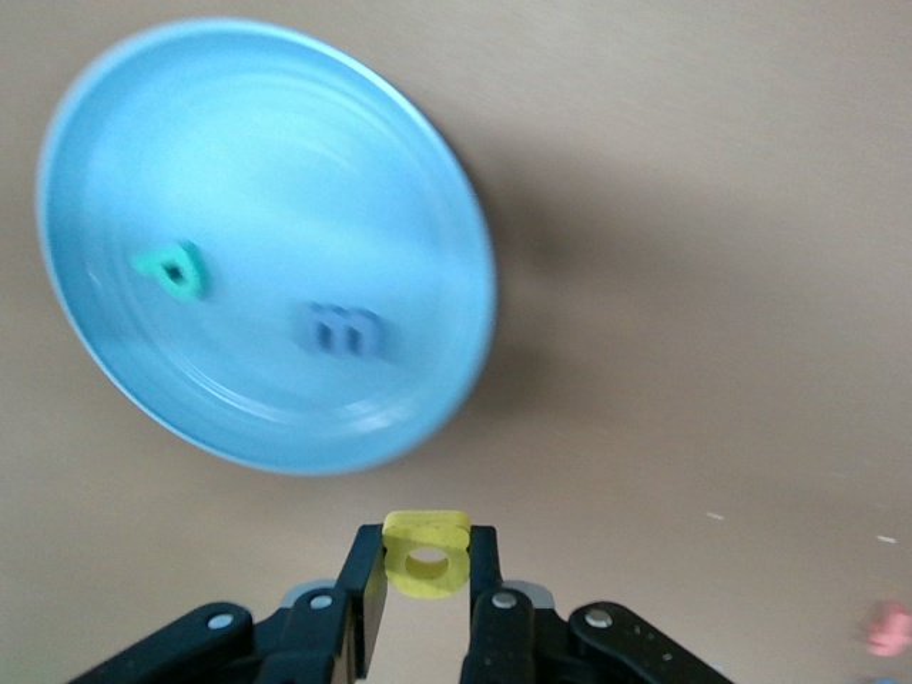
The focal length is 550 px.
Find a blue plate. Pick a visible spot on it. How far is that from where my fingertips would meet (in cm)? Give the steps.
Where the fingertips would meet: at (425, 557), depth ≈ 16.4 cm
Blue plate: at (264, 231), depth ≈ 24.7 cm
Forward = object depth − fingertip depth = 24.7 − 16.4 = 8.3 cm
Right of the fingertips ≈ -7.8 cm
Down from the fingertips ≈ -11.5 cm
Total distance = √(forward² + right² + down²) = √(8.3² + (-7.8)² + (-11.5)²) = 16.2 cm
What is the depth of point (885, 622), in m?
0.304
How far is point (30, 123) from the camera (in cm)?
24.4
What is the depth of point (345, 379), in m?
0.271
